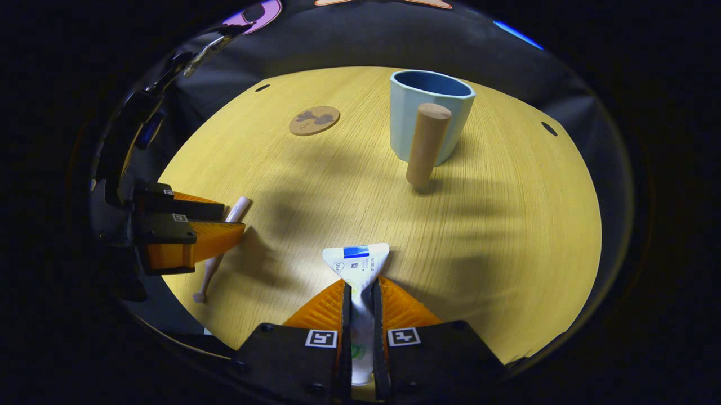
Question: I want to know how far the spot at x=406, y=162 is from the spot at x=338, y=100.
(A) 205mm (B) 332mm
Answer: A

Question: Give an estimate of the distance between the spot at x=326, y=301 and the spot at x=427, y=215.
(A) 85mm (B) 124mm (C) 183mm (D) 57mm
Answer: B

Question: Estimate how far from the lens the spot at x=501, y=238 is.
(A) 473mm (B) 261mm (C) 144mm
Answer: C

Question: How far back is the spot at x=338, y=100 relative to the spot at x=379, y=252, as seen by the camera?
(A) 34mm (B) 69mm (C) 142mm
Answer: C

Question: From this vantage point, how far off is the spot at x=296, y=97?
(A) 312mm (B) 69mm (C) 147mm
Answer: A

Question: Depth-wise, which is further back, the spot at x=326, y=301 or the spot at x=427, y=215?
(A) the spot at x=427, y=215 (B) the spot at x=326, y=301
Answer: A

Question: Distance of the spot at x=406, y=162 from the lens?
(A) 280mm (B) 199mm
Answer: B

